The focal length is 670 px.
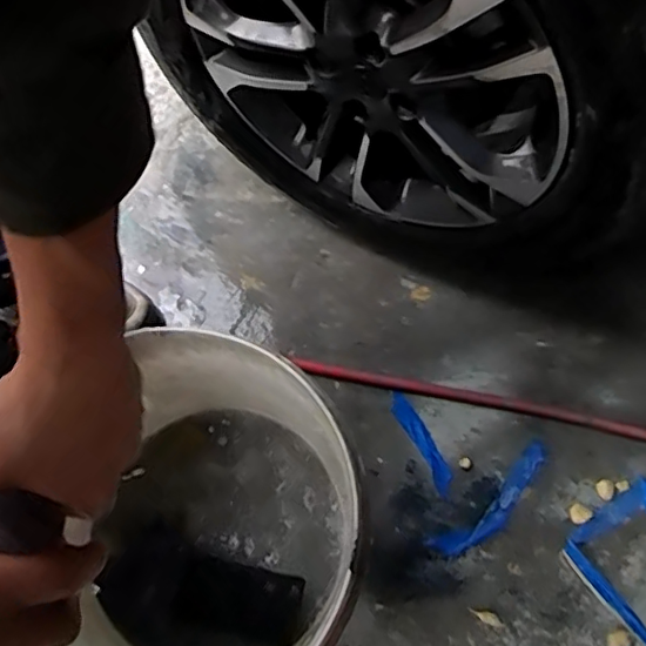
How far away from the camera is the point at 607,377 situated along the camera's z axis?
33.84 inches

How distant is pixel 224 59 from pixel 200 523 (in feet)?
1.689

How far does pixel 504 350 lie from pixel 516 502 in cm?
19.8

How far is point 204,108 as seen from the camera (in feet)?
2.811

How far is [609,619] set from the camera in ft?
2.514

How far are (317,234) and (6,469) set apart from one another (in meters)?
0.701

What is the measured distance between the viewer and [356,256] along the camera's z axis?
37.43 inches

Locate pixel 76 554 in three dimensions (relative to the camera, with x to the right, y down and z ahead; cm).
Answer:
(-12.5, 11.8, 33.9)

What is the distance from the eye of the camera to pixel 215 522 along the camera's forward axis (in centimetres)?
71.0

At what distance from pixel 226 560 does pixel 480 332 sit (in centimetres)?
44.7

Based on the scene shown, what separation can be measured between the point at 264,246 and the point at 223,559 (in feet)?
1.472

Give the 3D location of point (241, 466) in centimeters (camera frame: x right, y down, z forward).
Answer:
(-8.9, 15.7, 72.7)

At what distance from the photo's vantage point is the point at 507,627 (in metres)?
0.772

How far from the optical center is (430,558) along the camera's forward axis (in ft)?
2.658

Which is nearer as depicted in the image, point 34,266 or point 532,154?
point 34,266

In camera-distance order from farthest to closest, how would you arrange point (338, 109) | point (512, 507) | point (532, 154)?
point (512, 507), point (338, 109), point (532, 154)

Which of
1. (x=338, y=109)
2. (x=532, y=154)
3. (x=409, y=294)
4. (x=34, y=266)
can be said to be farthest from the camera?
(x=409, y=294)

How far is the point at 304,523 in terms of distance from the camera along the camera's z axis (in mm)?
704

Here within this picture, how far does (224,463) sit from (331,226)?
396mm

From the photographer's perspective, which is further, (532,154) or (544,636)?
(544,636)

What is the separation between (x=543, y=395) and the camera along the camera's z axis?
0.868 metres

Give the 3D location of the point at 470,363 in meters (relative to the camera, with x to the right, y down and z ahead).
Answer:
(0.197, 0.054, 0.894)

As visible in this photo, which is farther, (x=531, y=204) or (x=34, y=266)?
(x=531, y=204)
